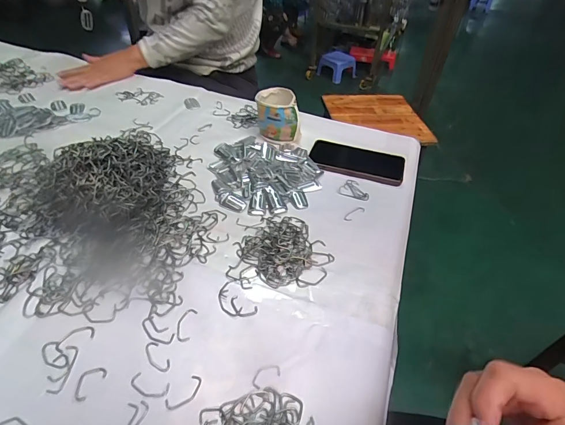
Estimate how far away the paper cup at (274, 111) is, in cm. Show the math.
Opposite edges: (276, 86), (276, 142)
True size across the line of sight: about 10.7 cm
Apparent size = 142 - 86 = 56 px
Focal length: about 350 px
Depth = focal length * true size / apparent size = 350 * 10.7 / 56 = 66.9 cm
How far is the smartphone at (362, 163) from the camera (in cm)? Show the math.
Opposite edges: (309, 152), (403, 172)
True size across the line of sight: about 17.5 cm
Apparent size = sqrt((403 - 309)^2 + (172 - 152)^2) = 96 px
Depth = focal length * true size / apparent size = 350 * 17.5 / 96 = 63.8 cm
